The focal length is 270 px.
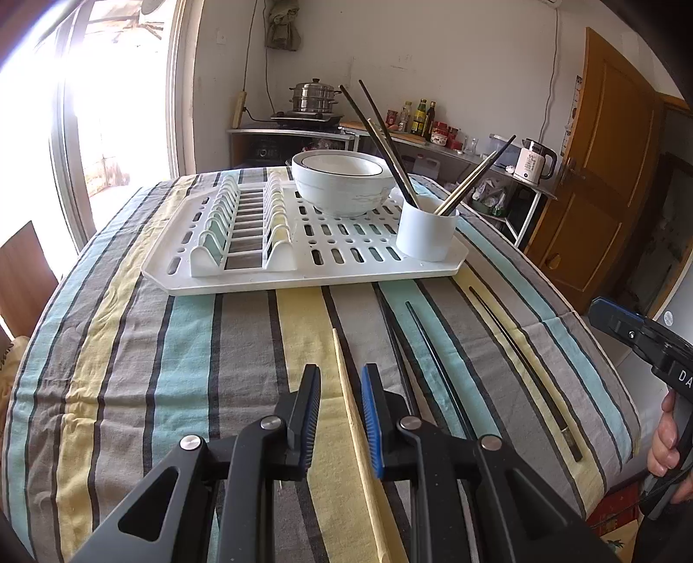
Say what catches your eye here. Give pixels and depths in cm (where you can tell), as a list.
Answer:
- white cup (427, 231): 27.6 cm
- white drying rack (243, 284): 22.6 cm
- pale wooden chopstick (353, 415): 16.7 cm
- wooden chair (24, 277)

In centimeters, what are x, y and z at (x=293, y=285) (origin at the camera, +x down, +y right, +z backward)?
(-1.6, -4.5, -24.0)

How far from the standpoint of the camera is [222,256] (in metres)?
0.263

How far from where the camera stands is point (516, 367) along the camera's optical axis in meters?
0.214

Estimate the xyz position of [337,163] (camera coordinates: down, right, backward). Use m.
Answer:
(-0.220, -0.010, -0.380)

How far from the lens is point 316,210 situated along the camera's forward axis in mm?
381

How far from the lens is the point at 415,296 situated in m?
0.268

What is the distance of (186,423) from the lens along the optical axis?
14.3cm

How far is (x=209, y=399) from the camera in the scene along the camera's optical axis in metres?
0.160

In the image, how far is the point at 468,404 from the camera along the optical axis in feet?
0.598

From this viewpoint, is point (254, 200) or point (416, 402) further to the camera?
point (254, 200)

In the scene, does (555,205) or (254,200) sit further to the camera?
(555,205)

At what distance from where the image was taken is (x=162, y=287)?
8.16 inches

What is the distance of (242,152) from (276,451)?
1727mm

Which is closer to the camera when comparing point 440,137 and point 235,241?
point 235,241

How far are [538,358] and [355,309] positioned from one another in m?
0.206

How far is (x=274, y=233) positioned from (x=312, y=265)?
0.053m

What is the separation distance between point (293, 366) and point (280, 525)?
0.377ft
